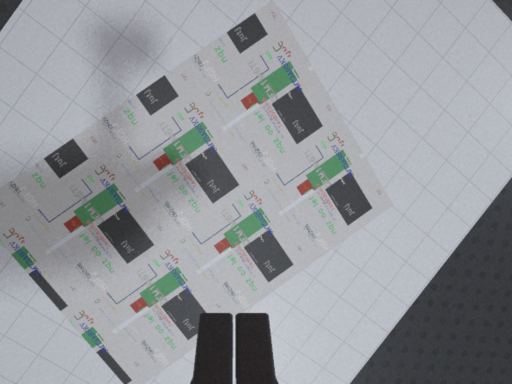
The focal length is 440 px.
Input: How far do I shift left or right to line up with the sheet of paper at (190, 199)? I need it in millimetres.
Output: left by 38 millimetres
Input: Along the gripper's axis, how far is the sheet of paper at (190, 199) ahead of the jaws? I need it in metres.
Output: around 0.249 metres
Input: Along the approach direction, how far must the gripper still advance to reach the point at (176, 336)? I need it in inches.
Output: around 8.4 inches
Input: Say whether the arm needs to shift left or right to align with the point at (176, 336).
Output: left
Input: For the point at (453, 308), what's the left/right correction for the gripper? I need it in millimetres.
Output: right by 222 millimetres
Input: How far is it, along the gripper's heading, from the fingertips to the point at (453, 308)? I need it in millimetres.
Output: around 259 millimetres
